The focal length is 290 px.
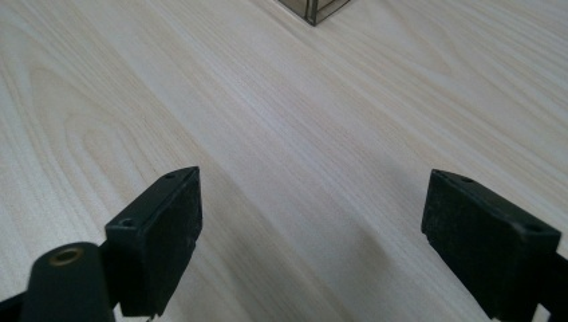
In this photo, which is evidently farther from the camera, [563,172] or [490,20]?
[490,20]

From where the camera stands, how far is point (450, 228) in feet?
0.27

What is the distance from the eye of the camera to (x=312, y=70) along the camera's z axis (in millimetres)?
159

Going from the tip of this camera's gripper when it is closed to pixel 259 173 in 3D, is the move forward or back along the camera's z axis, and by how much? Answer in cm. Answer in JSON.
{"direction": "forward", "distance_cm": 2.0}

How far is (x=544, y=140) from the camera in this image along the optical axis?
149 mm

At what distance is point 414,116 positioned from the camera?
0.15m

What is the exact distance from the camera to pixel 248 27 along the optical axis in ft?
0.56

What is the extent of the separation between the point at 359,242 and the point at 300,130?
2.28 inches

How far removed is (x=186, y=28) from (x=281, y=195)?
112mm

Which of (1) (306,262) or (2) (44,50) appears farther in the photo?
(2) (44,50)

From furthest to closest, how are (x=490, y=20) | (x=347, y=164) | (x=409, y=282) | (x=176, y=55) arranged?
(x=490, y=20), (x=176, y=55), (x=347, y=164), (x=409, y=282)

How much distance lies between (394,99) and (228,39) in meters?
0.10

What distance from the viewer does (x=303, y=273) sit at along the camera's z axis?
0.12 metres

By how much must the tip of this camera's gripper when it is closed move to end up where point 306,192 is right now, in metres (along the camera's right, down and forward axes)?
(0.001, 0.008, 0.017)

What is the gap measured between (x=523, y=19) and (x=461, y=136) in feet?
0.36

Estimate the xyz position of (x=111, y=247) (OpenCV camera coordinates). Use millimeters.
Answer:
(-36, 18, 61)

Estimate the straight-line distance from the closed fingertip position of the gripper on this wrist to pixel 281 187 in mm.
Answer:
21

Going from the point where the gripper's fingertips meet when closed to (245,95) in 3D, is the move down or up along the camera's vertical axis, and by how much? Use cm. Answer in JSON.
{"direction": "up", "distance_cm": 4.0}

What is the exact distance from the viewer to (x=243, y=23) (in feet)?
0.56

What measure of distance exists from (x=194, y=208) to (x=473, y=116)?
0.15m

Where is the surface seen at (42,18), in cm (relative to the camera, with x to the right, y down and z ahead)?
(-13.5, -8.0, 16.2)

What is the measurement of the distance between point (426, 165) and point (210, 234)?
10.4 centimetres

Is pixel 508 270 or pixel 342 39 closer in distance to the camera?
pixel 508 270

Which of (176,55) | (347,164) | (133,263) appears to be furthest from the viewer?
(176,55)

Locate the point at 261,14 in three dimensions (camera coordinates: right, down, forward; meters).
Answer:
(-0.013, -0.088, 0.175)

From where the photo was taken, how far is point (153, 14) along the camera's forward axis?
16.9 cm

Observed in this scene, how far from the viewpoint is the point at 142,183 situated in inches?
5.00
